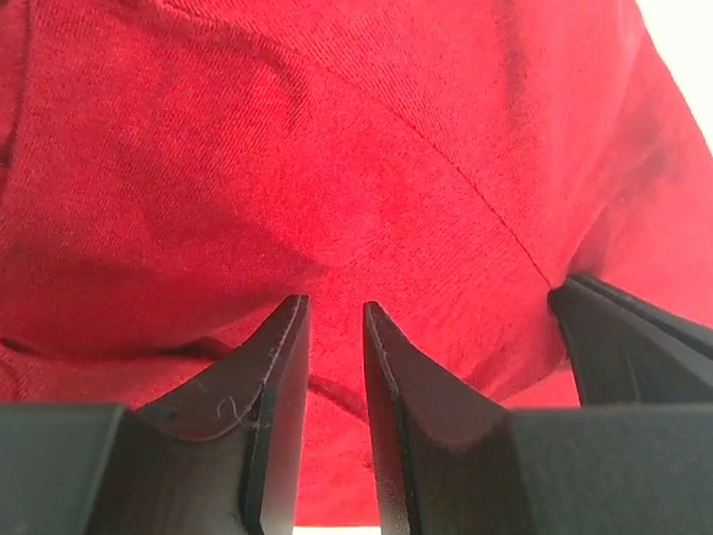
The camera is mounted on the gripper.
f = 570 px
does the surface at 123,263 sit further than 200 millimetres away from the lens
no
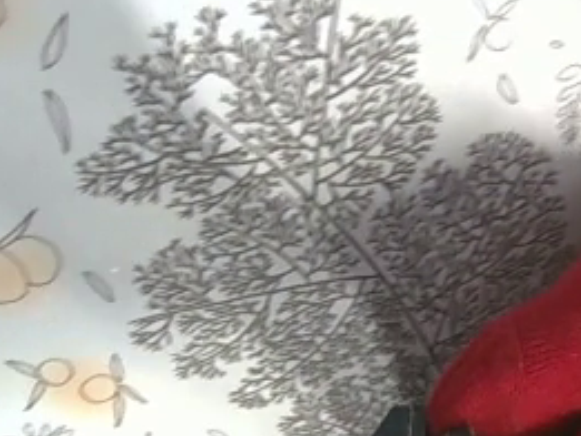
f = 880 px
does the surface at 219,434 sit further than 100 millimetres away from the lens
yes
